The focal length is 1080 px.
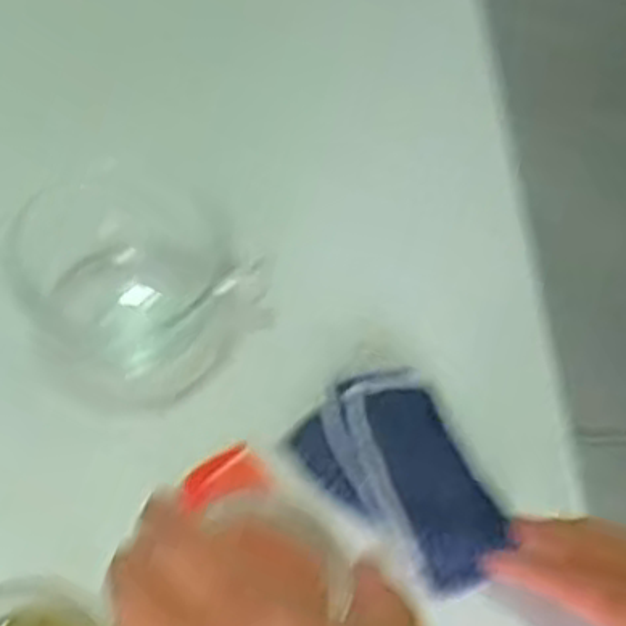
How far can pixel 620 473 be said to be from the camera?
3.635 feet

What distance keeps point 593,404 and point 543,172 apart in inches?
12.50

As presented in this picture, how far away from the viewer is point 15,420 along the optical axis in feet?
1.874

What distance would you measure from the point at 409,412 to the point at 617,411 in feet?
2.041

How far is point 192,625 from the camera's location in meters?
0.294

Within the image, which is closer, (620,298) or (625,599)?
(625,599)

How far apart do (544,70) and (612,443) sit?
463 mm

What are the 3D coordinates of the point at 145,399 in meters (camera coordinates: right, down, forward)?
(-0.089, 0.046, 0.567)

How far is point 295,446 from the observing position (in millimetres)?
565

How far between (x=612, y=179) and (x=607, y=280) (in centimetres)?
12.3

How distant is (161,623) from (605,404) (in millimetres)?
888

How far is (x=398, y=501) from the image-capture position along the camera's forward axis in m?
0.533

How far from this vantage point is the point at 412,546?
521mm

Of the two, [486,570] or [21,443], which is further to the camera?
[21,443]

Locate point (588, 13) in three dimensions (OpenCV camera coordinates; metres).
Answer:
(0.365, -0.398, 1.454)

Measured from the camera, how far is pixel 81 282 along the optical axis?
1.967 feet

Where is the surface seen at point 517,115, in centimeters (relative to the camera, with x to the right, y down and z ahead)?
(24.0, -23.3, 128.5)

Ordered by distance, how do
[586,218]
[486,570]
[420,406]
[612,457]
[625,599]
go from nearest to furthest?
1. [625,599]
2. [486,570]
3. [420,406]
4. [612,457]
5. [586,218]

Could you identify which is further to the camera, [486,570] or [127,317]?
[127,317]

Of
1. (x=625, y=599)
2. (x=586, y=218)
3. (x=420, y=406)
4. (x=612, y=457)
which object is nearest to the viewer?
(x=625, y=599)

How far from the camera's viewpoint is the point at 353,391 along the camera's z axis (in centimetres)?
56.3

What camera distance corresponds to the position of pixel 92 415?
1.899ft

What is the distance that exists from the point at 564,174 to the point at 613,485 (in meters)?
0.396
